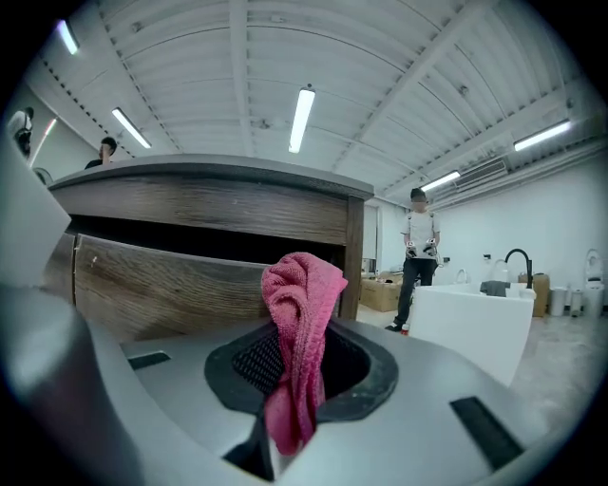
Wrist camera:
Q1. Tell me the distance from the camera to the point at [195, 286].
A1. 9.9 cm.

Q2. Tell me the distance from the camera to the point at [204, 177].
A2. 10.6 cm.

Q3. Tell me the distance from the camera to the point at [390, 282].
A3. 219.2 cm.

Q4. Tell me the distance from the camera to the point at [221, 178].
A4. 10.9 cm.

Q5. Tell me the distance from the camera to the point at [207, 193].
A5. 10.7 cm.

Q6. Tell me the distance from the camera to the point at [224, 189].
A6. 10.9 cm.

